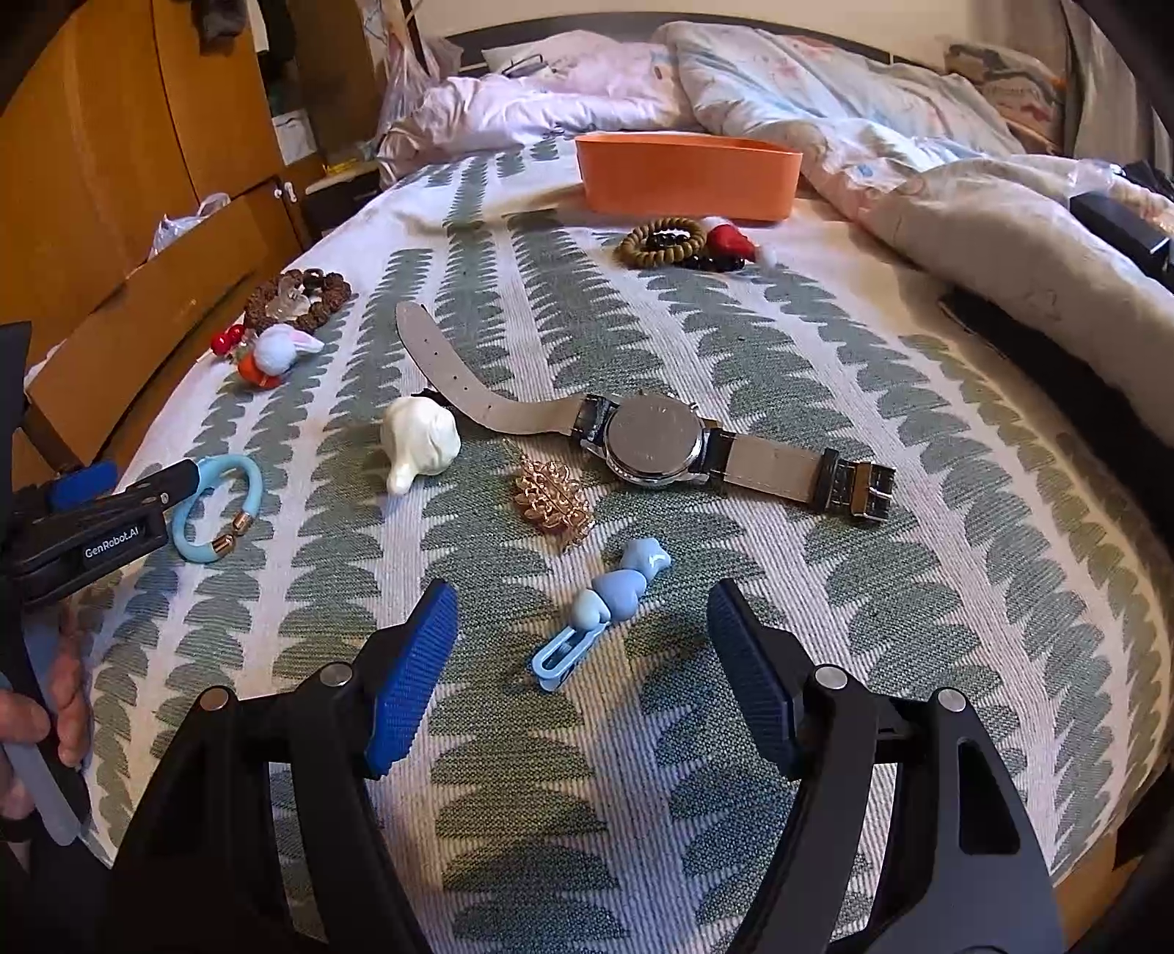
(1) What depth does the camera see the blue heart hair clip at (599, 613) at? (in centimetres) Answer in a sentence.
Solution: Seen from the camera, the blue heart hair clip at (599, 613) lies at a depth of 12 cm.
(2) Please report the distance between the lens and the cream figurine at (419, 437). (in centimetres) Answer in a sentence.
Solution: The cream figurine at (419, 437) lies at roughly 16 cm from the camera.
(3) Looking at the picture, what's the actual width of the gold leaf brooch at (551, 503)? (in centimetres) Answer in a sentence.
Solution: Edge to edge, the gold leaf brooch at (551, 503) spans 2 cm.
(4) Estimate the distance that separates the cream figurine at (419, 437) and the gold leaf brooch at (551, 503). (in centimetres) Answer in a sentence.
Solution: As the crow flies, the cream figurine at (419, 437) to the gold leaf brooch at (551, 503) is 6 cm.
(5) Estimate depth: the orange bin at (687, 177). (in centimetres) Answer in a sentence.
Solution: The orange bin at (687, 177) sits 30 cm from the camera.
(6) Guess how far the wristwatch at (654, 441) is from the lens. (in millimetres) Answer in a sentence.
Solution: In this image, the depth of the wristwatch at (654, 441) is roughly 159 mm.
